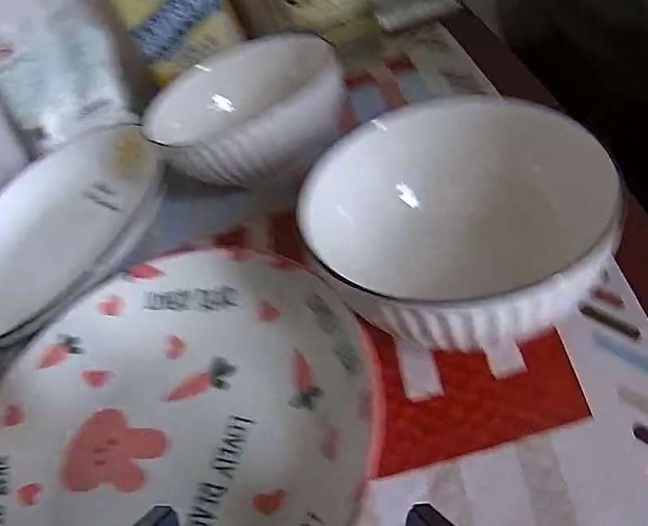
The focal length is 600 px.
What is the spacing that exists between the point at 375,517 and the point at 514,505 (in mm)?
49

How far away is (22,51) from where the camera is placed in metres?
0.425

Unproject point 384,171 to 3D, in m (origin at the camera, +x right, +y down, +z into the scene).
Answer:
(0.025, -0.039, 0.251)

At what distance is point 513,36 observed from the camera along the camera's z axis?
484mm

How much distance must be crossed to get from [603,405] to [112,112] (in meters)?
0.397

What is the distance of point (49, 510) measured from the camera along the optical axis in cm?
23.5

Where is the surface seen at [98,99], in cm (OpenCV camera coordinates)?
(-17.1, -13.4, 43.5)

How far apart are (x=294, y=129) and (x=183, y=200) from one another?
4.18 inches

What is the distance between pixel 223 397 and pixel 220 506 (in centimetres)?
5.0

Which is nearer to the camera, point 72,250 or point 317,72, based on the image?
point 317,72

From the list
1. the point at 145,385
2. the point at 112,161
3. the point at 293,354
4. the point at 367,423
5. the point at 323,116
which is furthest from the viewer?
the point at 112,161

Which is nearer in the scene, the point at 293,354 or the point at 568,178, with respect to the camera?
the point at 568,178

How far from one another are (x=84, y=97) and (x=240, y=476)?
0.343 metres

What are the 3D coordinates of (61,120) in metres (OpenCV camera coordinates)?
(-0.203, -0.121, 0.437)

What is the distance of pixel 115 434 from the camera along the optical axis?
0.253 meters

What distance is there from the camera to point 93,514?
227 millimetres

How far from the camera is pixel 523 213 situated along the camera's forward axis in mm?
225

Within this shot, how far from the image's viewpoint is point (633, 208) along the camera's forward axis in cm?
25.8

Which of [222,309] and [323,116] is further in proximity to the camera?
[323,116]

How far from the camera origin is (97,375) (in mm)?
277

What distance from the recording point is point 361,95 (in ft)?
1.320

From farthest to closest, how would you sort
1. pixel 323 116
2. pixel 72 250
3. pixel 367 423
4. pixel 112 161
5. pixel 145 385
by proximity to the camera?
pixel 112 161 → pixel 72 250 → pixel 323 116 → pixel 145 385 → pixel 367 423

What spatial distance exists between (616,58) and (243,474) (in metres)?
0.275
